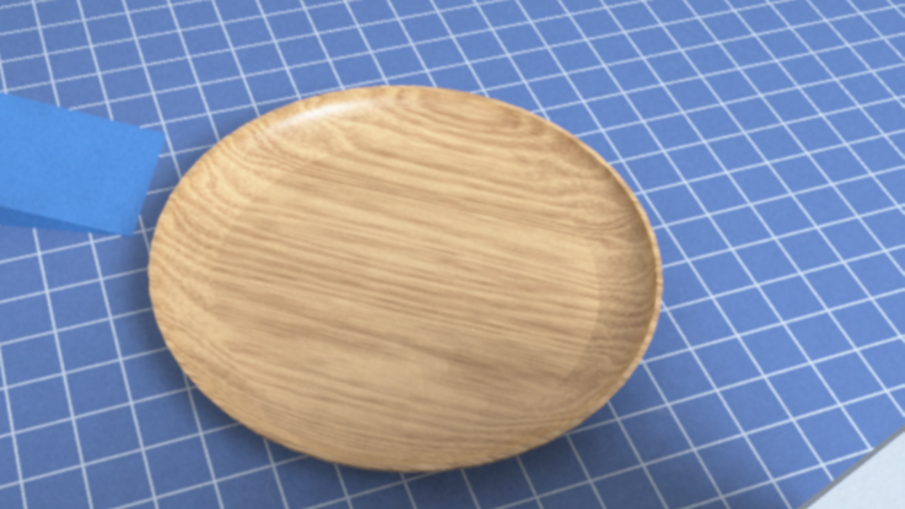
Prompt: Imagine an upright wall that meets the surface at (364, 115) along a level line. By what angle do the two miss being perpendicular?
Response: 33°

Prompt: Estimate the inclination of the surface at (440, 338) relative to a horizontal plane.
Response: 0°

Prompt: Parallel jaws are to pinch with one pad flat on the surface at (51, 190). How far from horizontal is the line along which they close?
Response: 77°

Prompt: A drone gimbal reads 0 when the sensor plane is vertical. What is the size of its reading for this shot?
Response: 48°

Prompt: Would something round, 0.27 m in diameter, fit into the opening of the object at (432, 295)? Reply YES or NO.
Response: NO

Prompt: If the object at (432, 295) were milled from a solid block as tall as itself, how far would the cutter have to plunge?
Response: 0.01 m

